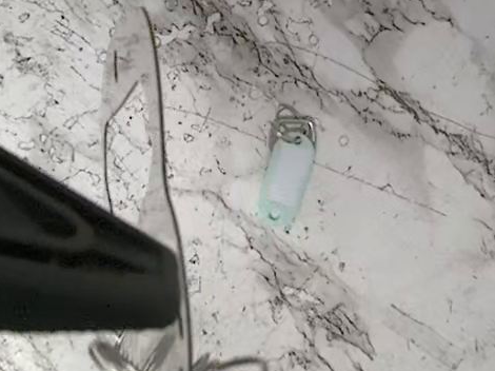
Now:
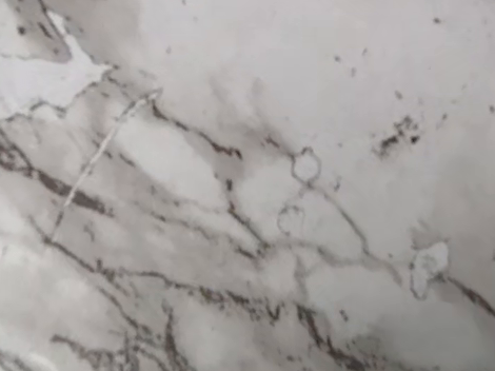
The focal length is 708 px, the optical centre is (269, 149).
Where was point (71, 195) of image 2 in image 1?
out of view
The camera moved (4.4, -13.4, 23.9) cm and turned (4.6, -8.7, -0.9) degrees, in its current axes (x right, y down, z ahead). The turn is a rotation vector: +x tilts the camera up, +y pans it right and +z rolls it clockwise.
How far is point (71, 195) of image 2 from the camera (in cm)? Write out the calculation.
Match in image 1: out of view, so can't triangulate
Depth ≈ 11.7 cm
